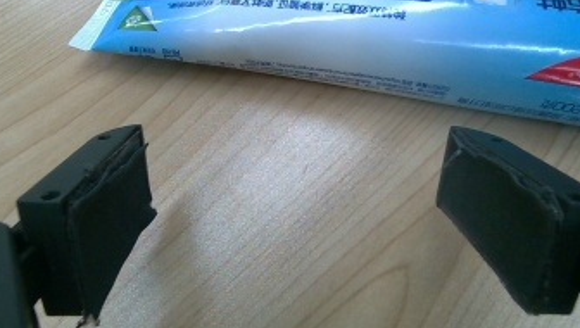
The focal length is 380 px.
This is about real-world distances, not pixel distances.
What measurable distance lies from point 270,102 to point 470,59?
6.5cm

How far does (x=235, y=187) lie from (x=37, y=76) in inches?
3.47

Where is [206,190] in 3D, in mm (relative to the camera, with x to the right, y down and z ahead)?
(-27, 9, 121)

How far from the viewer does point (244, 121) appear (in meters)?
0.13

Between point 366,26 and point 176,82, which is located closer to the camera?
point 366,26

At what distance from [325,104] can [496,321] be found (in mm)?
85

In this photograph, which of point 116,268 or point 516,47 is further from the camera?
point 516,47

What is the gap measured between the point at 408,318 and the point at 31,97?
0.482 feet

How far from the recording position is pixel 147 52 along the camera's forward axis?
0.13 meters

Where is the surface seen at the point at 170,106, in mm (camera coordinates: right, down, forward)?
(-43, -21, 132)

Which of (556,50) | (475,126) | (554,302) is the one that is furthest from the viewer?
(475,126)

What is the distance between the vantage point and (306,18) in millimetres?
116

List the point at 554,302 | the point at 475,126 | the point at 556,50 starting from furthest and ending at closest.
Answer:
the point at 475,126 → the point at 556,50 → the point at 554,302

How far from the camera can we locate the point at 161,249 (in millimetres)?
113

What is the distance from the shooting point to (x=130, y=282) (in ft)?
0.36

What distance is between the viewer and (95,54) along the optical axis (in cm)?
13.9

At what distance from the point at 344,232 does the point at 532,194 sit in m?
0.06

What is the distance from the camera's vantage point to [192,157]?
12.5 cm

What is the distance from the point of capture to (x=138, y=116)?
13.0cm

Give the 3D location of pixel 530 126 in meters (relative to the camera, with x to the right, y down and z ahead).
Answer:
(0.085, -0.013, 0.136)

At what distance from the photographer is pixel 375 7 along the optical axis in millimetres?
114
